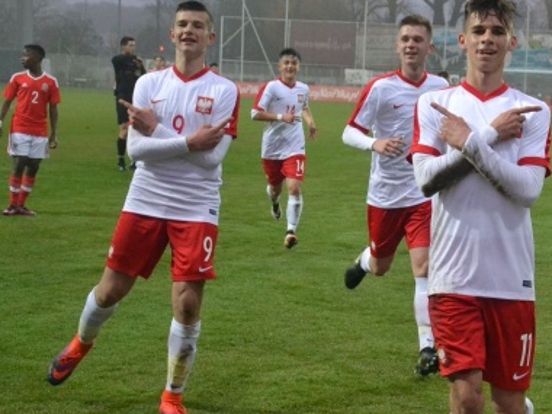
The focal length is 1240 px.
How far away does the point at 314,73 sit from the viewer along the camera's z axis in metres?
65.1

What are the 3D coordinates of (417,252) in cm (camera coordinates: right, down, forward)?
(101, 32, 874)

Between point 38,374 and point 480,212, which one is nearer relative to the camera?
point 480,212

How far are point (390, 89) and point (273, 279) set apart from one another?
324 centimetres

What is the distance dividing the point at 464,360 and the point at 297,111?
10.7 meters

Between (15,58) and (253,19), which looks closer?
(253,19)

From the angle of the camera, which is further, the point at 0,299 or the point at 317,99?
the point at 317,99

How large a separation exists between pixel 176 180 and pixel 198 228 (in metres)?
0.32

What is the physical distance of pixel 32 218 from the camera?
16.3 m

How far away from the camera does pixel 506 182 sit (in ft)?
16.7

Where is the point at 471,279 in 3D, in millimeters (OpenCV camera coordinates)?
(842, 313, 5291)

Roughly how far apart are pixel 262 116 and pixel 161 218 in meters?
8.01

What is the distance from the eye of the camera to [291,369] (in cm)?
821

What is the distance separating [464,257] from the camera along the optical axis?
5.32m

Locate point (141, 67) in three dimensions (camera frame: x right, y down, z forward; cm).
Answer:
(-255, -265, 2363)

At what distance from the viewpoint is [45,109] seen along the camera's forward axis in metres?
17.1

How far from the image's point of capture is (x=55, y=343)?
8855 millimetres

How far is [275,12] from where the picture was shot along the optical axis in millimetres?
78777

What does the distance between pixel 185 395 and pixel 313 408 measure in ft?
2.68

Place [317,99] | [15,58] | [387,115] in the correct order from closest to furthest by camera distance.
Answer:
1. [387,115]
2. [317,99]
3. [15,58]

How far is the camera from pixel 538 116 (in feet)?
17.5

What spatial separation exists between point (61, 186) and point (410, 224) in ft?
40.7

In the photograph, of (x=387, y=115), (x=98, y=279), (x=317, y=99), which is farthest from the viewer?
(x=317, y=99)
